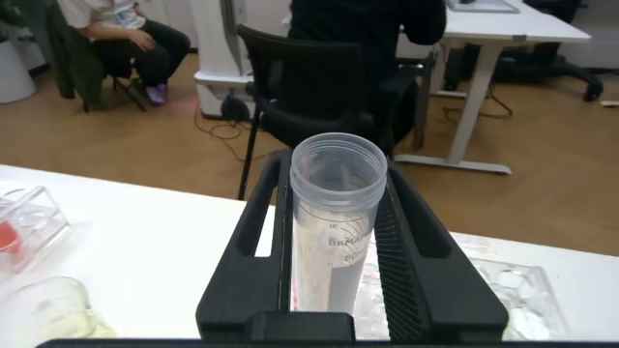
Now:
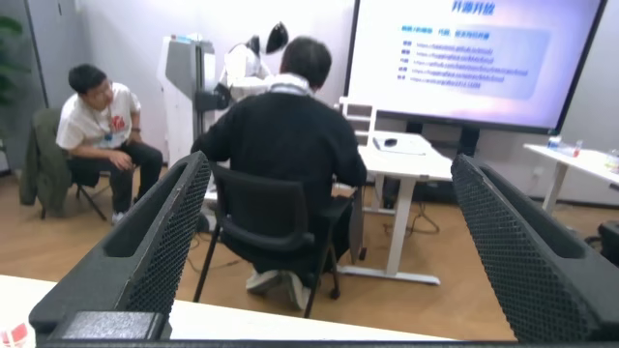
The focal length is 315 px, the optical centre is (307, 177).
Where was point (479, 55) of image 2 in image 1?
out of view
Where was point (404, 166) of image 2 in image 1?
[489, 27]
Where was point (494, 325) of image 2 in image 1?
[577, 219]
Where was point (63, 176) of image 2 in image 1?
[93, 66]
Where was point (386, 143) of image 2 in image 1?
[462, 1]
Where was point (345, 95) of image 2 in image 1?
out of view
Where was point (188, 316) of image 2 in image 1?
[222, 215]
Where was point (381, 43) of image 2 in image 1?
out of view
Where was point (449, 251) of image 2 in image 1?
[523, 138]
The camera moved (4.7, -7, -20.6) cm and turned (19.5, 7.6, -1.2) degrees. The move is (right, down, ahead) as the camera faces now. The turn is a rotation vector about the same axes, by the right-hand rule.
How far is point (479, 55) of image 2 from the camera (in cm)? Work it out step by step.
Same point in image 1: out of view, so can't triangulate
Depth ≈ 264.4 cm
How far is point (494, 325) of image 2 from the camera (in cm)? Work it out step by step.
Same point in image 1: (577, 219)
Lens distortion: small
Corrected for the turn = (577, 219) rotated by (-19.5, -7.6, 1.2) degrees = (533, 333)
Disparity in x = 533 - 494 = 39 px
Pixels from centre = 533 - 307 = 226 px
Depth = (focal length × move right - pixels from centre × move ahead) / disparity = (315 × 4.7 - 226 × (-20.6)) / 39 = (1480.5 - (-4655.6)) / 39 = 6136.1 / 39 = 157.3 cm
